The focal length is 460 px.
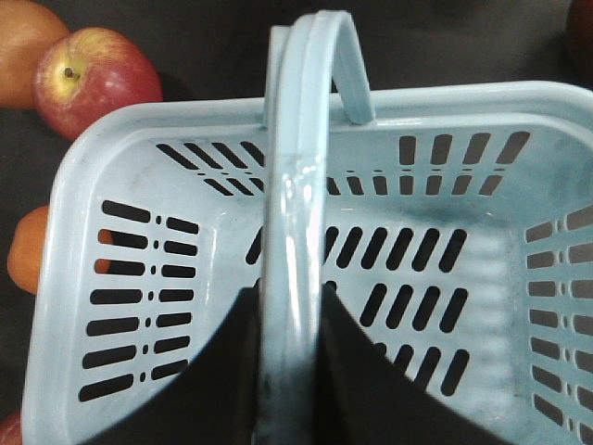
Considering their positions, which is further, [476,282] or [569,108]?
[476,282]

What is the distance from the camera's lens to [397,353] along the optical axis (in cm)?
30.2

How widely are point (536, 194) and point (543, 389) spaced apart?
114 mm

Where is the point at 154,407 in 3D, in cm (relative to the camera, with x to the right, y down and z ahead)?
(-1.9, 2.9, 6.6)

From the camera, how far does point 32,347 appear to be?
0.22 metres

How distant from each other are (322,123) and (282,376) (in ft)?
0.18

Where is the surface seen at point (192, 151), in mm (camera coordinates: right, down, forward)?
(-54, -29, 256)

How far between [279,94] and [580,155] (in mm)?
145

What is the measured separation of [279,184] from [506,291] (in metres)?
0.25

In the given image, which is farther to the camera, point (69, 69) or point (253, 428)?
point (69, 69)

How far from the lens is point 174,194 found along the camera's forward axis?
0.30 metres

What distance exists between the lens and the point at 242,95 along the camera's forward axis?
40.2 cm

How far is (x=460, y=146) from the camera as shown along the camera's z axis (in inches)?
8.34

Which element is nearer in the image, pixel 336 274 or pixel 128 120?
pixel 128 120

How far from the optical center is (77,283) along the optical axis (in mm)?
233

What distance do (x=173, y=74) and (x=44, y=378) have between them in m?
0.29

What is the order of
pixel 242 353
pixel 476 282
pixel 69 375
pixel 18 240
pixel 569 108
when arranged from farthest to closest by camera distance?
pixel 18 240 > pixel 476 282 > pixel 69 375 > pixel 569 108 > pixel 242 353

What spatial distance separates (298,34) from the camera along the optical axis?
108 millimetres

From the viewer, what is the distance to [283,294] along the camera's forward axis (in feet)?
0.32

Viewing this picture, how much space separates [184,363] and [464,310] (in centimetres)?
19.4

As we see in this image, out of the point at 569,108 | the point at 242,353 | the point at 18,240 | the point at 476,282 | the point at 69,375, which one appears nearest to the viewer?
the point at 242,353

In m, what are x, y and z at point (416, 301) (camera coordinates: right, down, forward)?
(0.085, 0.065, 0.306)

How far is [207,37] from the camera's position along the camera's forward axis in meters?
0.42
